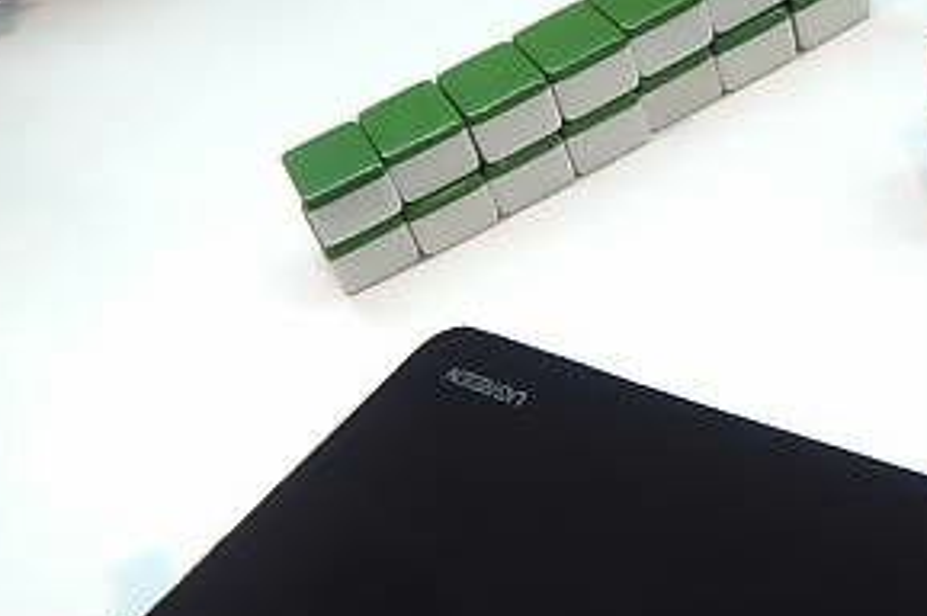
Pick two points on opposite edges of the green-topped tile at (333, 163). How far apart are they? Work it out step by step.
Actual size ~ 3.0 cm
Edge pixels: (296, 183), (370, 145)
Apparent size = sqrt((370 - 296)**2 + (183 - 145)**2) = 83 px
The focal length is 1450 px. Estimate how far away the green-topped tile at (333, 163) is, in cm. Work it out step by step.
Distance from the camera = focal length * actual size / apparent size = 1450 * 3.0 / 83 = 52.4 cm
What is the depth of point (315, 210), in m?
0.524
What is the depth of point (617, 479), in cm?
42.7
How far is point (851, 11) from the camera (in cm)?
56.6
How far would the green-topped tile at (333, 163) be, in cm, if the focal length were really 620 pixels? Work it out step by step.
Distance from the camera = focal length * actual size / apparent size = 620 * 3.0 / 83 = 22.4 cm
